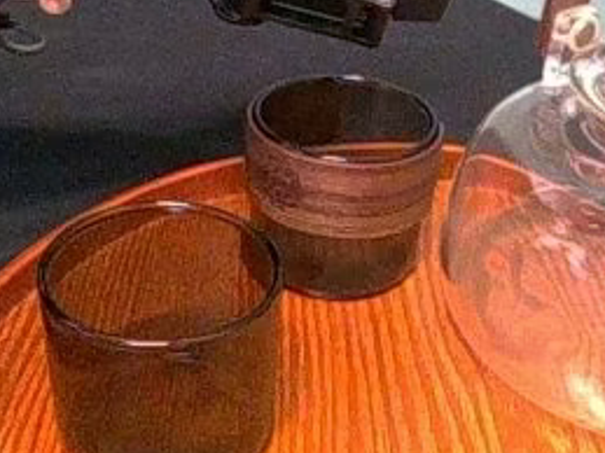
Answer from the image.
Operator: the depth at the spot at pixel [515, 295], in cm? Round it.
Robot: around 28 cm
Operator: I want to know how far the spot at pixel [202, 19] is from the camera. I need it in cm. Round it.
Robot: around 59 cm
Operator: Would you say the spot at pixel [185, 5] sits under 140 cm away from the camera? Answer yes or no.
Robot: yes
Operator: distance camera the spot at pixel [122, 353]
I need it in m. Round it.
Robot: around 0.24 m
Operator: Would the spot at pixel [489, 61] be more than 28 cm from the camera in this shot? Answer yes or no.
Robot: yes
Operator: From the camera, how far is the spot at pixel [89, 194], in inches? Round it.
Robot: around 16 in
